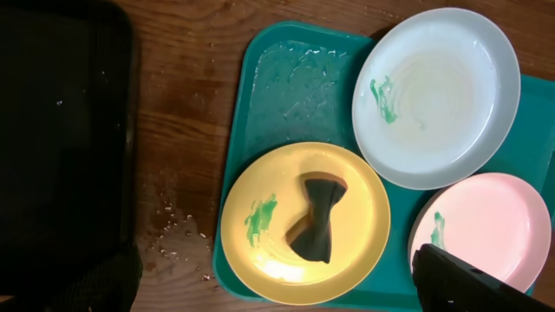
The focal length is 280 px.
right of the claw: the yellow-green plate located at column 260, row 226?
Answer: No.
Please say distance from gripper finger tip until the tray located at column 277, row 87.
Answer: About 0.230 m.
How far should you strafe to line up with the sponge?
Answer: Right: 0.042 m.
